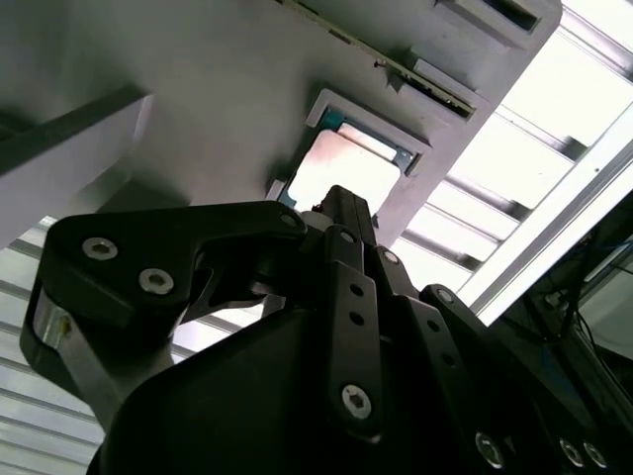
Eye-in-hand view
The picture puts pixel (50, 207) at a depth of 134 mm.
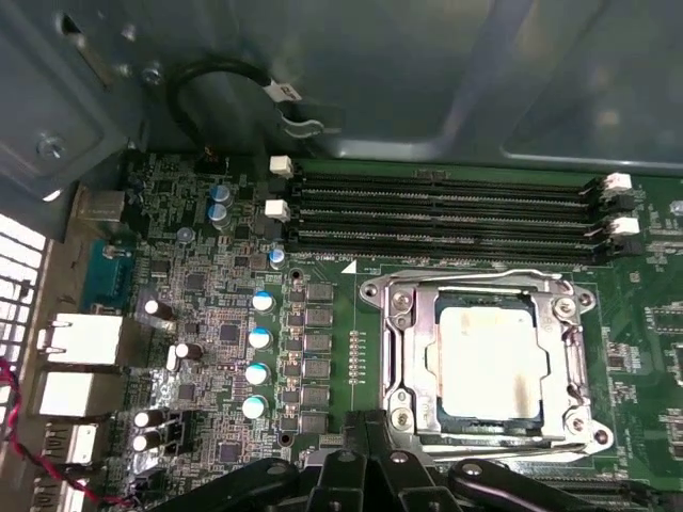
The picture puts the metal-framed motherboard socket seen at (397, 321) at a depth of 177 mm.
